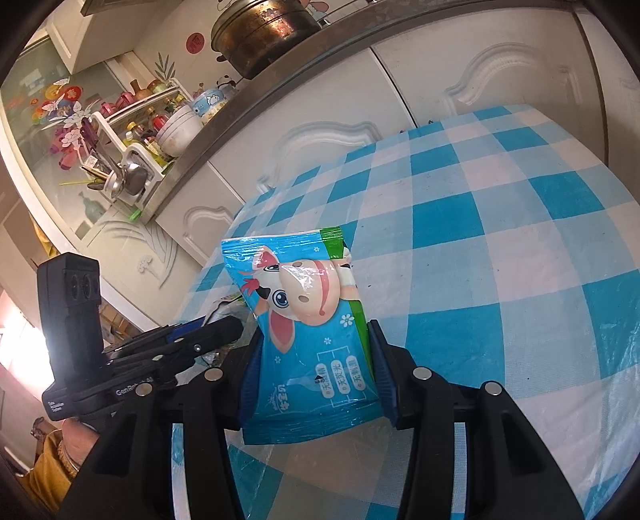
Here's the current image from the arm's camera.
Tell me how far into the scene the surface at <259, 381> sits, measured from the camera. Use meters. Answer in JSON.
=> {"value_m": 0.096}
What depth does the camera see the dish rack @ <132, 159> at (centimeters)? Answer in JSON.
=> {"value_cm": 52.0}
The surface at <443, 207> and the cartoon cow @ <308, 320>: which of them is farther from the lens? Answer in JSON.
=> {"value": "surface at <443, 207>"}
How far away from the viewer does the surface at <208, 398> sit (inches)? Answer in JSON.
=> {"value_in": 2.5}
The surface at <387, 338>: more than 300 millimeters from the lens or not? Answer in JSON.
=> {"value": false}
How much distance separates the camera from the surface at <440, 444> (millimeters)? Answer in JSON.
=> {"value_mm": 45}
